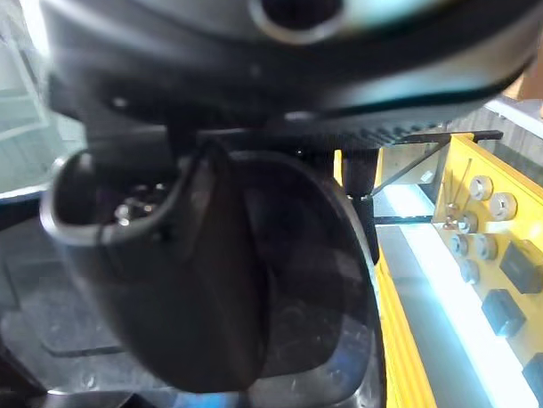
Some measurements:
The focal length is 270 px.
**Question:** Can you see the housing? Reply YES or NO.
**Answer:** YES

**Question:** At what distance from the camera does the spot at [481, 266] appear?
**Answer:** about 31.8 in

